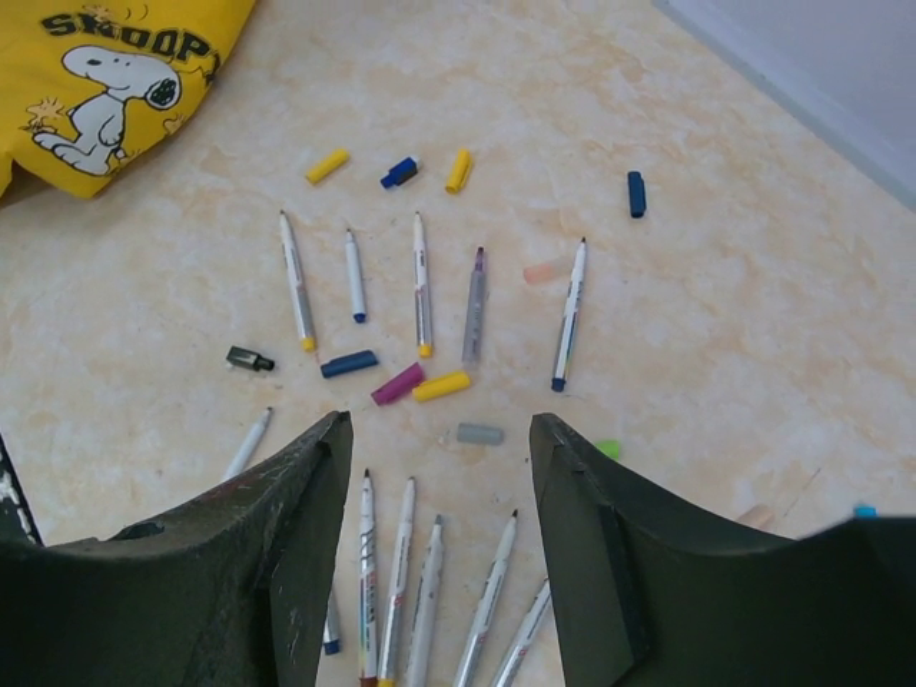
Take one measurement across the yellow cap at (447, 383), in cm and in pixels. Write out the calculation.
True span ≈ 4.1 cm
Opposite edges: (414, 395), (469, 377)
Apparent span = √((469 - 414)² + (395 - 377)²) = 58 px
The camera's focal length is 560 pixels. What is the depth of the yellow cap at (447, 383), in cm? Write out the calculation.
Distance = focal length × true span / apparent span = 560 × 4.1 / 58 = 39.6 cm
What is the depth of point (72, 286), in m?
0.457
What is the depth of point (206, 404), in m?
0.415
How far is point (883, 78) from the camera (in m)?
0.469
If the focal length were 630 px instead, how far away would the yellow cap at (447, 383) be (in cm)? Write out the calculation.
Distance = focal length × true span / apparent span = 630 × 4.1 / 58 = 44.5 cm
